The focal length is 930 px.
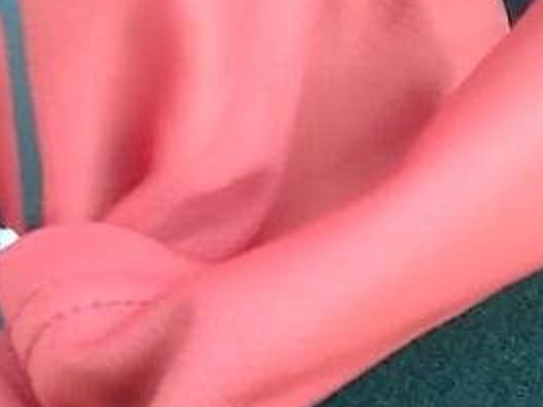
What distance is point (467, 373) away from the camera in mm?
187

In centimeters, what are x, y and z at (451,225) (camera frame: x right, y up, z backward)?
(2.2, -0.3, -11.9)

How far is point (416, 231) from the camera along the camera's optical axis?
0.390 feet

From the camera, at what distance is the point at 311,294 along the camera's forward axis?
11.7 centimetres

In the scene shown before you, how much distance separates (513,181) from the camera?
0.121m

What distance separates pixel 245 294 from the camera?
0.384 feet

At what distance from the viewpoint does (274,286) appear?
117 mm

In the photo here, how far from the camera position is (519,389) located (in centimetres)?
18.8

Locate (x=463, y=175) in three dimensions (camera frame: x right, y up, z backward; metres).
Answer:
(0.024, 0.003, -0.120)

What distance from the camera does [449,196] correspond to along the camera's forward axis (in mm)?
120

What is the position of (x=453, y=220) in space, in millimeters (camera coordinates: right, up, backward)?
(22, -2, -119)

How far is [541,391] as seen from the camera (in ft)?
0.617
